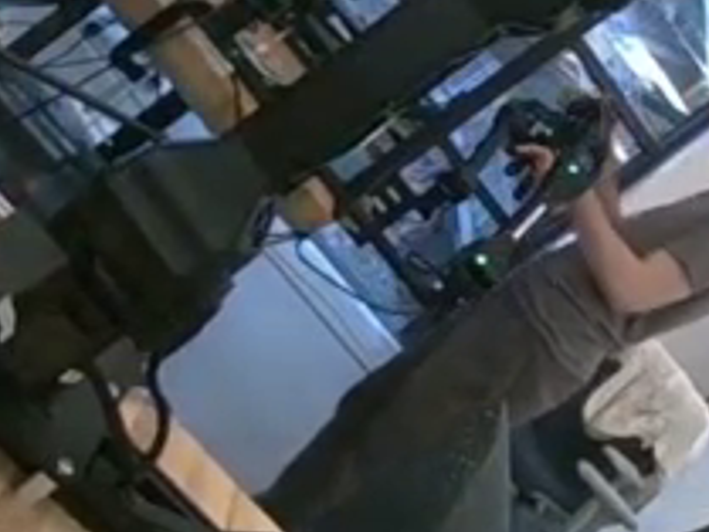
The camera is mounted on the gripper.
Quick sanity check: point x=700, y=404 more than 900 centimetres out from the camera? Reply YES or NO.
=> NO
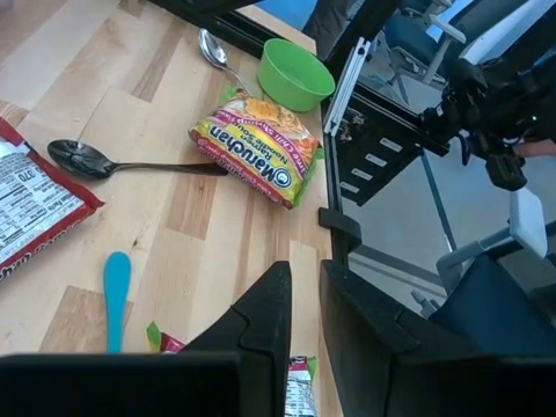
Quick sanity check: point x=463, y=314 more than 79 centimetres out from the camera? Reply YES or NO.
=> YES
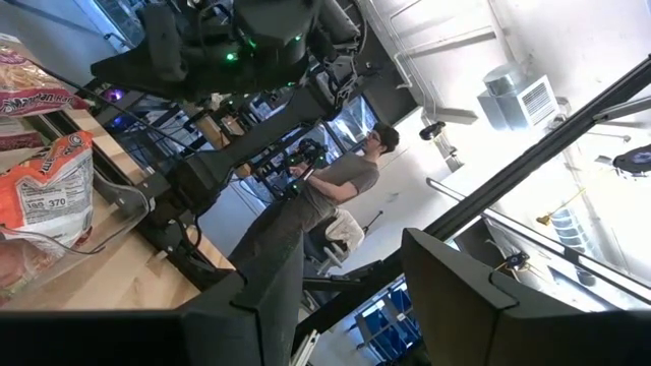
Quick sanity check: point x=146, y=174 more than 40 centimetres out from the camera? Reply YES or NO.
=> YES
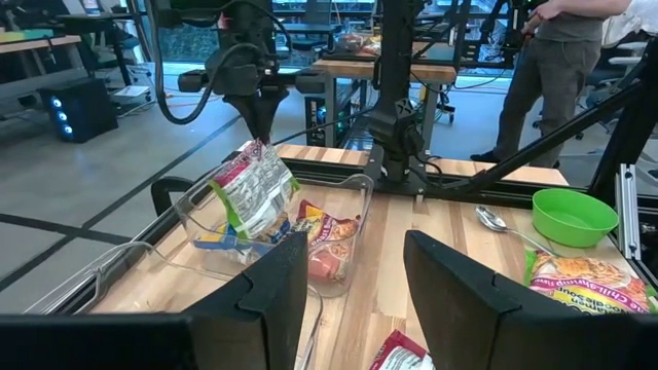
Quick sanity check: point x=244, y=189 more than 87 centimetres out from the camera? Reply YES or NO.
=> NO
